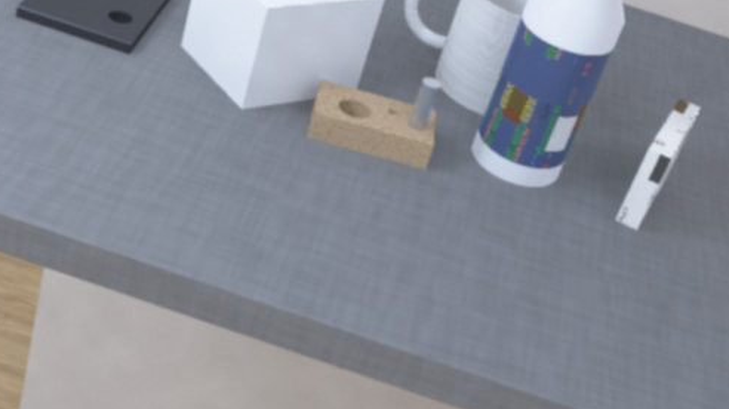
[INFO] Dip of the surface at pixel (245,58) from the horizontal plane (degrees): 90
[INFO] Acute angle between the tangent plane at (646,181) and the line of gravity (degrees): 0
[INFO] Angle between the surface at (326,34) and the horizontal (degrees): 90
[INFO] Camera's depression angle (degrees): 33
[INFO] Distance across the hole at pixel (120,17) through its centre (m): 0.018
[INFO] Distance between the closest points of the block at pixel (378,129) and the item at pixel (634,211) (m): 0.133
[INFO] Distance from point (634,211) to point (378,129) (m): 0.180
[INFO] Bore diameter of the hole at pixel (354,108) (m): 0.023
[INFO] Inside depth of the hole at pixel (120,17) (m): 0.007
